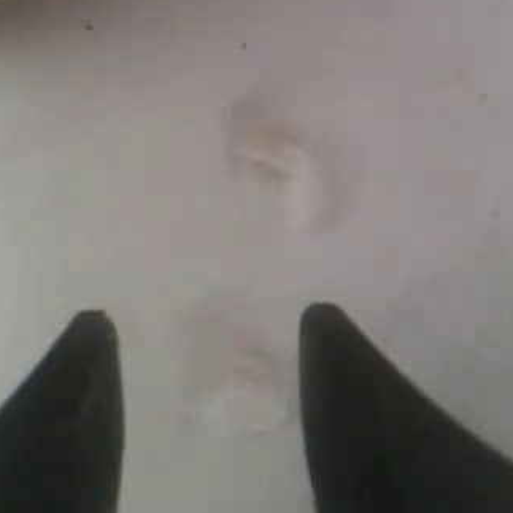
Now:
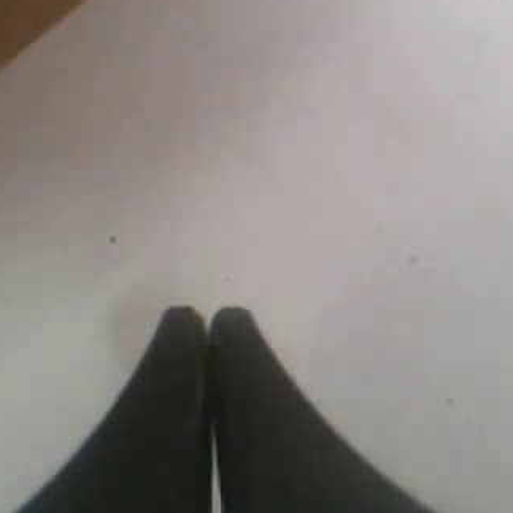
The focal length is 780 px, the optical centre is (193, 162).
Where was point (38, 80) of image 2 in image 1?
out of view
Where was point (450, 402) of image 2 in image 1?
[492, 215]
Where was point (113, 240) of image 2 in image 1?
[244, 47]
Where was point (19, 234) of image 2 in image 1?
[171, 29]
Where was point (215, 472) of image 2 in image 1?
on the gripper
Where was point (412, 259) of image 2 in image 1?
[483, 99]
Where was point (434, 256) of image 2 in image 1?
[502, 100]
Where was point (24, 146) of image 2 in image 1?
out of view
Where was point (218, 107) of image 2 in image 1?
out of view
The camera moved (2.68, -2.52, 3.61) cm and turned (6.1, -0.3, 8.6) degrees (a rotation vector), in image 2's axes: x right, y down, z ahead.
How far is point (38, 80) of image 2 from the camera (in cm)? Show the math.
Same point in image 1: out of view, so can't triangulate
Estimated depth: about 15.9 cm
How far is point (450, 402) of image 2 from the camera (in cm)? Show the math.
Same point in image 1: (492, 215)
Lens distortion: small
With the camera's turn undone = (492, 215) rotated by (-6.1, 0.3, -8.6) degrees = (511, 253)
Disparity in y = 253 - 402 = -149 px
Pixels from centre = 253 - 162 = 91 px
Depth = (focal length * move down - pixels from centre * move ahead) / disparity = (780 * (-2.52) - 91 * 3.61) / (-149) = (-1965.6 - 328.51) / (-149) = -2294.11 / (-149) = 15.4 cm
